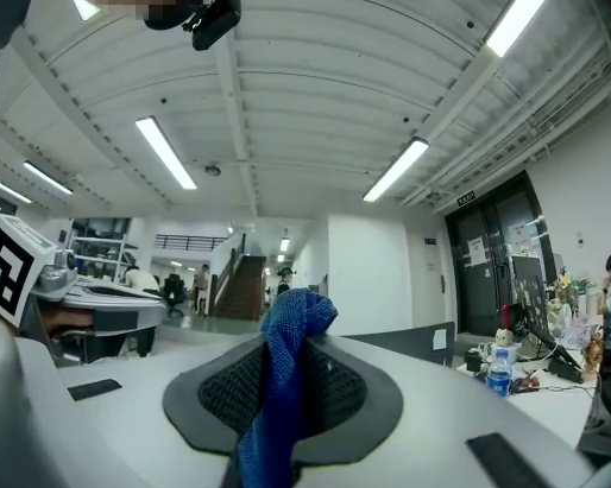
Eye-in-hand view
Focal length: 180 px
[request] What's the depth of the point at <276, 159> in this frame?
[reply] That's 2.28 meters.
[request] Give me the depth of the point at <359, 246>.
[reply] 2.74 meters or so.
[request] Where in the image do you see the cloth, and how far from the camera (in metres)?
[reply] <282, 400>, 0.07 meters
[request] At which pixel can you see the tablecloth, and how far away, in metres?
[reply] I can't tell, because I don't see any tablecloth.
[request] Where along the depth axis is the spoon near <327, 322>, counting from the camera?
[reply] The camera can't see the spoon from here.
